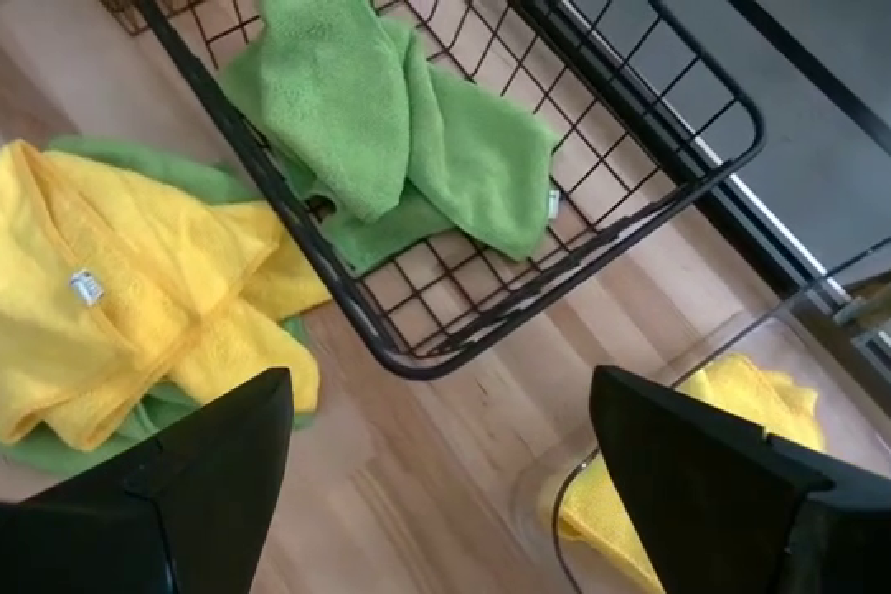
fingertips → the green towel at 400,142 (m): 0.24
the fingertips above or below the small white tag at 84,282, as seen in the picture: below
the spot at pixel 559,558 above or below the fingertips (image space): below
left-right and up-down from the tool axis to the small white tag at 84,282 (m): 0.17 left, then 0.03 down
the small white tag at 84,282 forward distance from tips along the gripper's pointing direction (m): 0.16
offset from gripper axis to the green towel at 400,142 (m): 0.01 left, then 0.03 up
